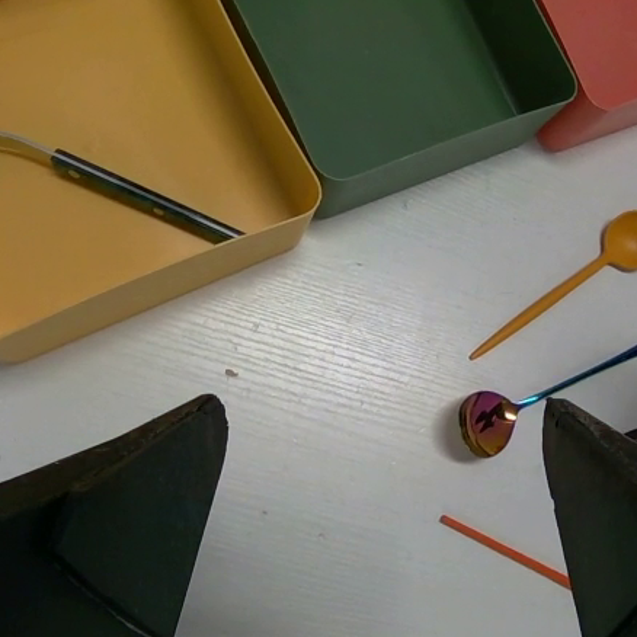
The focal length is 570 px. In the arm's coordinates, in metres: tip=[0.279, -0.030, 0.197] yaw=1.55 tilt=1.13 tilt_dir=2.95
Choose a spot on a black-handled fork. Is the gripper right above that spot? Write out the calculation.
Black-handled fork: pixel (137, 195)
Where the gripper would land: (283, 442)
Offset right in the picture ≈ -0.087 m
Offset up in the picture ≈ 0.130 m
Picture right, in the arm's axes = (cos(yaw), sin(yaw)) = (cos(1.55), sin(1.55)) = (0.021, 1.000)
Picture up, in the arm's axes = (-sin(yaw), cos(yaw)) = (-1.000, 0.021)
Move = offset right * picture right + offset up * picture up = -0.087 * (0.021, 1.000) + 0.130 * (-1.000, 0.021) = (-0.132, -0.084) m
New position = tip + move = (0.279, -0.030) + (-0.132, -0.084) = (0.147, -0.114) m
Length of the move = sqrt((-0.132)^2 + (-0.084)^2) = 0.156 m
Lined up (within 0.02 m)? 0.156 >= 0.02, so no
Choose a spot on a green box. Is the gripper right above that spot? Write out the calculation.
Green box: pixel (428, 151)
Where the gripper would land: (283, 442)
Offset right in the picture ≈ 0.066 m
Offset up in the picture ≈ 0.159 m
Picture right, in the arm's axes = (cos(yaw), sin(yaw)) = (cos(1.55), sin(1.55)) = (0.021, 1.000)
Picture up, in the arm's axes = (-sin(yaw), cos(yaw)) = (-1.000, 0.021)
Move = offset right * picture right + offset up * picture up = 0.066 * (0.021, 1.000) + 0.159 * (-1.000, 0.021) = (-0.158, 0.069) m
New position = tip + move = (0.279, -0.030) + (-0.158, 0.069) = (0.121, 0.039) m
Length of the move = sqrt((-0.158)^2 + 0.069^2) = 0.172 m
Lined up (within 0.02 m)? 0.172 >= 0.02, so no
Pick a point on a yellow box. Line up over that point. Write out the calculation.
Yellow box: pixel (35, 304)
Where the gripper would land: (283, 442)
Offset right in the picture ≈ -0.131 m
Offset up in the picture ≈ 0.068 m
Picture right, in the arm's axes = (cos(yaw), sin(yaw)) = (cos(1.55), sin(1.55)) = (0.021, 1.000)
Picture up, in the arm's axes = (-sin(yaw), cos(yaw)) = (-1.000, 0.021)
Move = offset right * picture right + offset up * picture up = -0.131 * (0.021, 1.000) + 0.068 * (-1.000, 0.021) = (-0.071, -0.130) m
New position = tip + move = (0.279, -0.030) + (-0.071, -0.130) = (0.208, -0.160) m
Length of the move = sqrt((-0.071)^2 + (-0.130)^2) = 0.148 m
Lined up before the move (within 0.02 m)? 0.148 >= 0.02, so no
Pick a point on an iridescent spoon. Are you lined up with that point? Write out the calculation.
Iridescent spoon: pixel (489, 423)
Where the gripper would land: (283, 442)
Offset right in the picture ≈ 0.117 m
Offset up in the picture ≈ 0.011 m
Picture right, in the arm's axes = (cos(yaw), sin(yaw)) = (cos(1.55), sin(1.55)) = (0.021, 1.000)
Picture up, in the arm's axes = (-sin(yaw), cos(yaw)) = (-1.000, 0.021)
Move = offset right * picture right + offset up * picture up = 0.117 * (0.021, 1.000) + 0.011 * (-1.000, 0.021) = (-0.009, 0.117) m
New position = tip + move = (0.279, -0.030) + (-0.009, 0.117) = (0.270, 0.087) m
Length of the move = sqrt((-0.009)^2 + 0.117^2) = 0.117 m
Lined up (within 0.02 m)? 0.117 >= 0.02, so no
